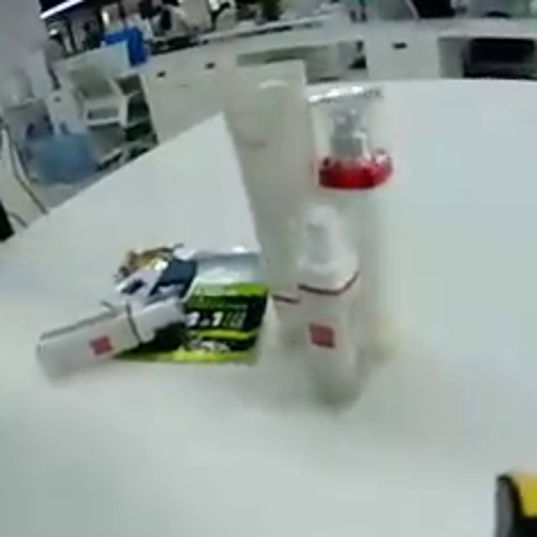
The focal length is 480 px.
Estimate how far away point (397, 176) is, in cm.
53.9
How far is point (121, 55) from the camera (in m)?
3.37
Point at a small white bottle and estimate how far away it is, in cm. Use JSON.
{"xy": [328, 271], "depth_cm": 23.1}
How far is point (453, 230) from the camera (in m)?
0.41
